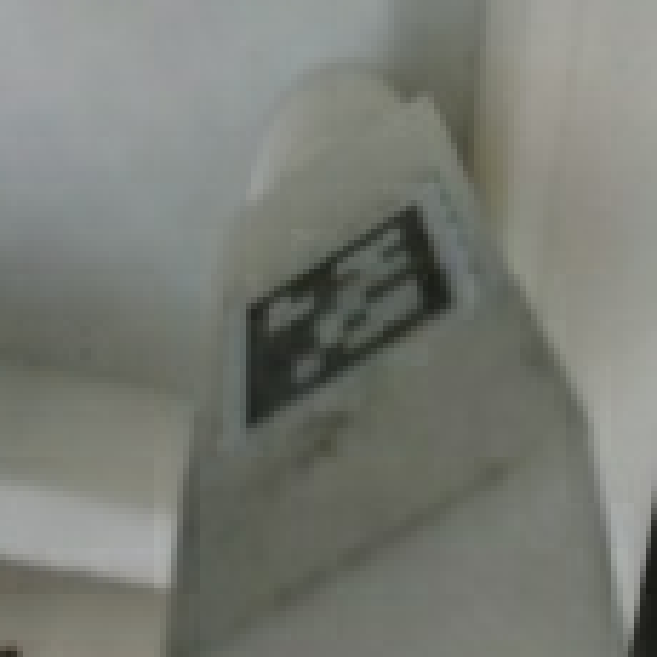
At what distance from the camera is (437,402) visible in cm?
7.1

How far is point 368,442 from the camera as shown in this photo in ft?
0.233

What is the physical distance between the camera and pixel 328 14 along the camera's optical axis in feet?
0.466

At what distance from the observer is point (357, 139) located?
0.126 m

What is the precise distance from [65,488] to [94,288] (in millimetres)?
26

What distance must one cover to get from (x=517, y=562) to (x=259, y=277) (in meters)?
0.051

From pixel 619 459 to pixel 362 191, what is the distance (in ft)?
0.154

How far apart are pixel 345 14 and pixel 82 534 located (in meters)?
0.059

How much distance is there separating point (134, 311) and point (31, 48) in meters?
0.028

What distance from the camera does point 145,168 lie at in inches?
5.70

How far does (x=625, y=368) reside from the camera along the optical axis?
127 millimetres

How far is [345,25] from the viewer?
0.467ft

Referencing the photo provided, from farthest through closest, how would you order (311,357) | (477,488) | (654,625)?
(654,625) > (311,357) > (477,488)

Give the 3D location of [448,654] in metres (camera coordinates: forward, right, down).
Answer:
(0.063, 0.008, 0.013)

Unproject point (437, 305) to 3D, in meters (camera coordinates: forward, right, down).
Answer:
(0.081, 0.010, -0.001)

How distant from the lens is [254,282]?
106mm

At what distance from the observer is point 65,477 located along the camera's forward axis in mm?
130

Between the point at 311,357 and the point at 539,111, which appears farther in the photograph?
the point at 539,111

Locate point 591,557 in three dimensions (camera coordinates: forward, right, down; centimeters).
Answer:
(6.3, 1.8, 0.9)

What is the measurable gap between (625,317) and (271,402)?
0.063m

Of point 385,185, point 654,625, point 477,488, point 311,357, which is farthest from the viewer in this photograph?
point 654,625

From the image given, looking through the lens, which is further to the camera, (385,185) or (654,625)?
(654,625)

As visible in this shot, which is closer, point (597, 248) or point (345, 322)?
point (345, 322)
